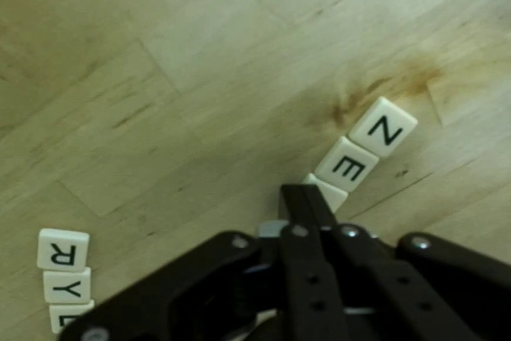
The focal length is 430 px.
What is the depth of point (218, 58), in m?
0.141
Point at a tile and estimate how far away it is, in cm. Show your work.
Pixel: (387, 123)
Opposite edges: (366, 149), (400, 108)
Apparent size = √((400 - 366)² + (149 - 108)²) = 53 px
Real size ≈ 1.9 cm
Distance from the camera = focal length × real size / apparent size = 430 × 1.9 / 53 = 15.4 cm
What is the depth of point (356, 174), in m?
0.170
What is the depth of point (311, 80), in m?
0.149
